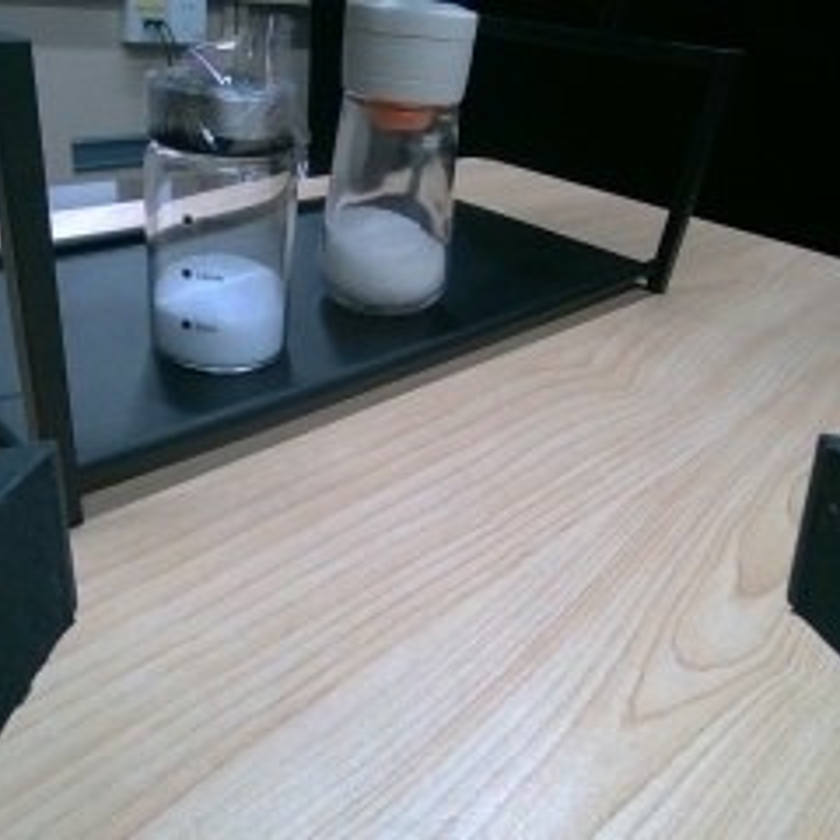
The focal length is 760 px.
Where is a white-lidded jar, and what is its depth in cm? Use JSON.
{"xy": [358, 264], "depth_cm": 42.8}
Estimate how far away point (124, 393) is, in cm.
34.7
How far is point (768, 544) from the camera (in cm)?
30.7
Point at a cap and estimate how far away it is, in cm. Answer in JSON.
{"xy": [404, 47], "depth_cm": 37.0}
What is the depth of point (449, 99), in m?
0.390
